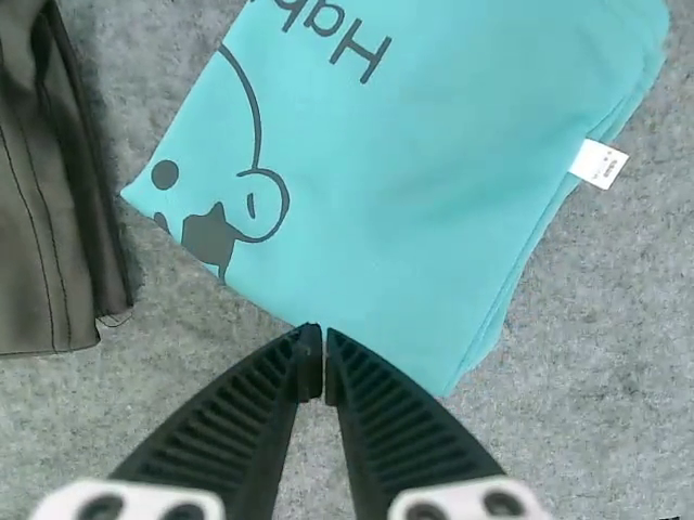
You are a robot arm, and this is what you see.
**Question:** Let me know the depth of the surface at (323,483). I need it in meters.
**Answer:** around 0.284 m

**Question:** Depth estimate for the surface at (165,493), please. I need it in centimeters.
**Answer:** around 7.5 cm

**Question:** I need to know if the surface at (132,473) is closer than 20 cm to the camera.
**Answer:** yes

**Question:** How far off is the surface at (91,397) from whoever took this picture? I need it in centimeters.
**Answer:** around 25.8 cm

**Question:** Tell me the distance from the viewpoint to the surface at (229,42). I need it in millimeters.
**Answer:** around 175 mm

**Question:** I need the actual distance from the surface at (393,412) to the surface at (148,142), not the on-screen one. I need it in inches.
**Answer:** around 7.1 in

